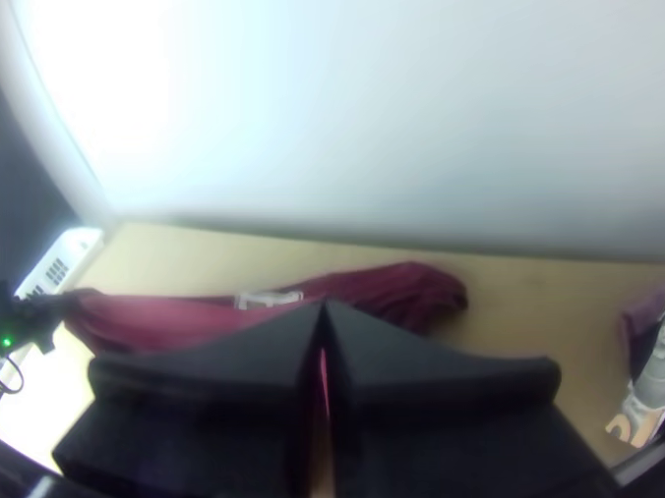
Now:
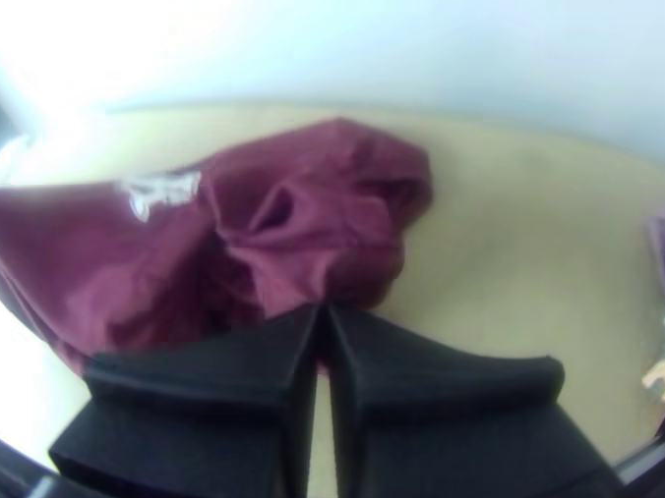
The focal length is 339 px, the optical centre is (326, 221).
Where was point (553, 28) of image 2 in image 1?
[554, 164]
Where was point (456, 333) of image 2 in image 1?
hidden
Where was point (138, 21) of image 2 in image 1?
[215, 149]
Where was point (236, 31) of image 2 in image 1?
[306, 171]
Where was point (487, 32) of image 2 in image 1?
[504, 174]
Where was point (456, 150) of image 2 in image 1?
[481, 278]
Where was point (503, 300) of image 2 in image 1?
hidden
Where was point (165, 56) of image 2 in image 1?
[240, 182]
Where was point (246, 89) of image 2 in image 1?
[313, 215]
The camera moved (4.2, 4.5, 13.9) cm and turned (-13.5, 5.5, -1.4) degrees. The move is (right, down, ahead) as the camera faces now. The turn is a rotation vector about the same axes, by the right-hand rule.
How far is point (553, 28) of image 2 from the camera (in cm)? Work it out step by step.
Same point in image 1: (554, 164)
Lens distortion: too large to triangulate
Depth ≈ 27.0 cm
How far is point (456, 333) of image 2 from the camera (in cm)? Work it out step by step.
Same point in image 1: hidden, so can't triangulate
Depth ≈ 19.8 cm
